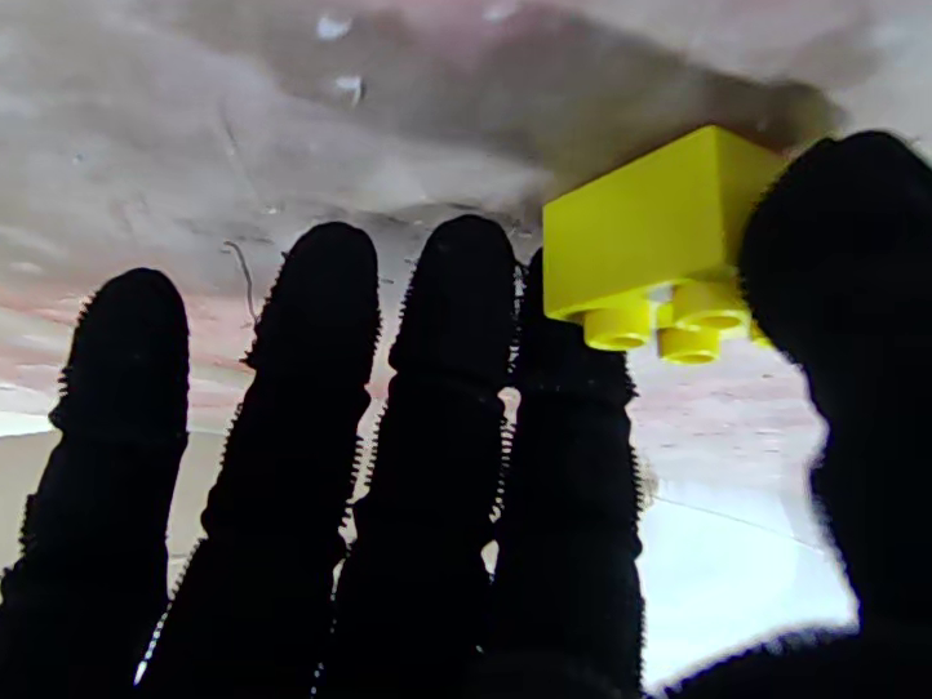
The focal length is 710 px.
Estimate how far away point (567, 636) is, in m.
0.097
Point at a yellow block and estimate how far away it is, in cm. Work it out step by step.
Pixel: (642, 231)
Edges: (645, 343), (670, 143)
Span in pixels = √((670 - 645)² + (343 - 143)²) = 202 px
Actual span ≈ 2.8 cm
Depth = focal length × actual span / span in pixels = 710 × 2.8 / 202 = 9.8 cm
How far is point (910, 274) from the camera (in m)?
0.064
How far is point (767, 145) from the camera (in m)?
0.097
